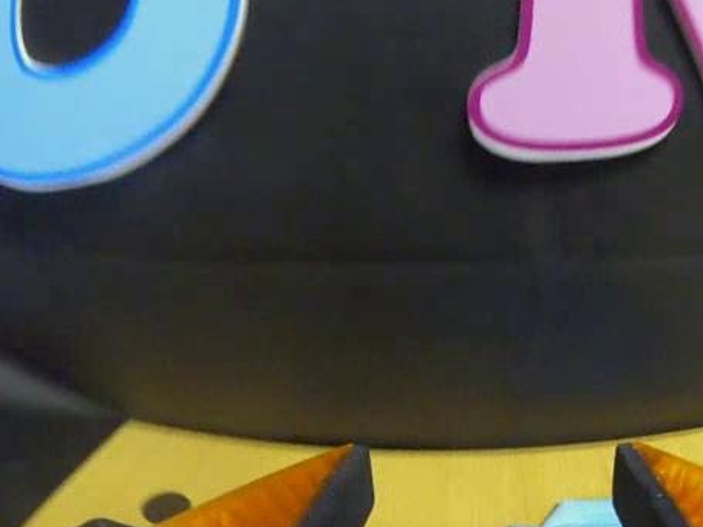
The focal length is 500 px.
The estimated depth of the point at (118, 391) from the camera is 426 millimetres.
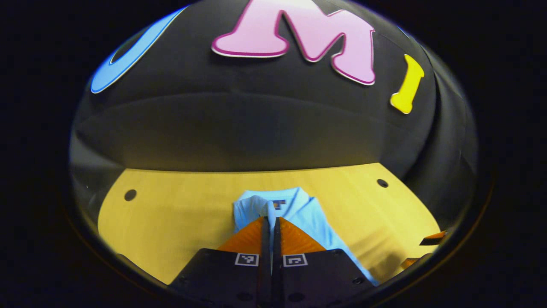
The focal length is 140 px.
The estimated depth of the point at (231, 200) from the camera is 281 millimetres.
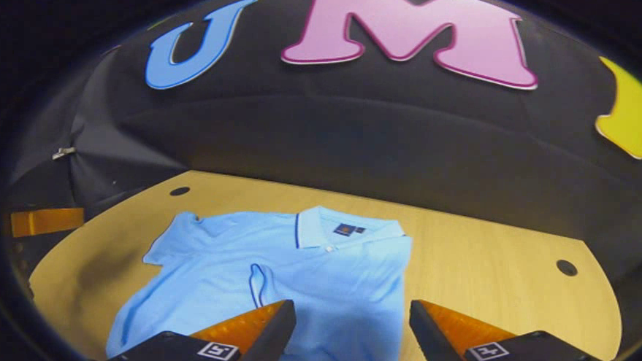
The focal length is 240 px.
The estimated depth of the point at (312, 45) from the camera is 331 millimetres.
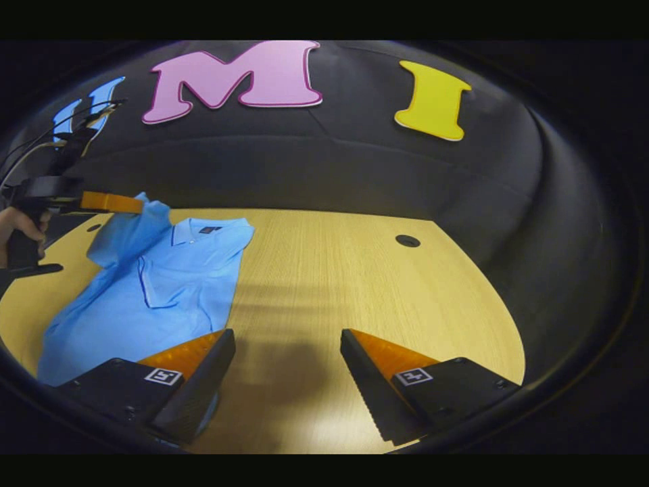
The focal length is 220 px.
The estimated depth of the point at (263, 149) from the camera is 425 millimetres.
